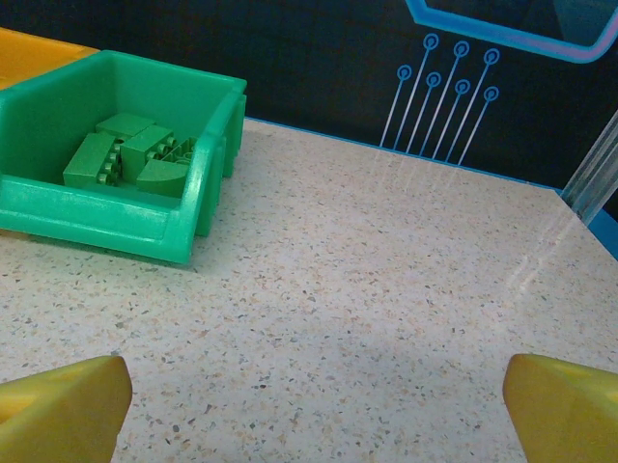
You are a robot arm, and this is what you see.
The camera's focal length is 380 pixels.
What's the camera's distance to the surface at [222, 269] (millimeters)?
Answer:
247 mm
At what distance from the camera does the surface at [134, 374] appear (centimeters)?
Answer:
17.9 cm
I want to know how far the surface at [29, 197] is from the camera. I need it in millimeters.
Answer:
201 mm
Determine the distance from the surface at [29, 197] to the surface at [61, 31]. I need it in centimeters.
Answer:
38.2 cm
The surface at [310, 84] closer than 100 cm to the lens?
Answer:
Yes
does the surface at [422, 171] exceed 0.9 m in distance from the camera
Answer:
No
